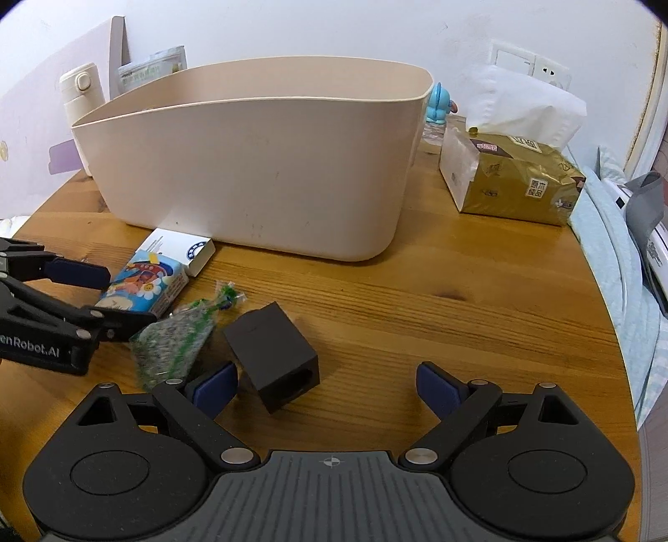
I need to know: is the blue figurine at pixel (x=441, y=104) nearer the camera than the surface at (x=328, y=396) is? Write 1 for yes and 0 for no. 0
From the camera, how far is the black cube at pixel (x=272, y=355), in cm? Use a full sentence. The black cube at pixel (x=272, y=355) appears at a camera distance of 13.6 cm.
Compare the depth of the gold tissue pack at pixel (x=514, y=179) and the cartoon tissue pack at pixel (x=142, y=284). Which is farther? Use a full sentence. Between the gold tissue pack at pixel (x=514, y=179) and the cartoon tissue pack at pixel (x=142, y=284), the object deeper in the scene is the gold tissue pack.
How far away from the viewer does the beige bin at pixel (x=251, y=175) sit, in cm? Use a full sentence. The beige bin at pixel (x=251, y=175) appears at a camera distance of 16.5 cm.
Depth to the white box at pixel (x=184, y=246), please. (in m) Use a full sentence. From where the picture was taken, the white box at pixel (x=184, y=246) is about 0.212 m away.
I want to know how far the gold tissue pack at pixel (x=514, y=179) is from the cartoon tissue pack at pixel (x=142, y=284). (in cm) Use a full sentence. The estimated distance from the cartoon tissue pack at pixel (x=142, y=284) to the gold tissue pack at pixel (x=514, y=179) is 30.5 cm.
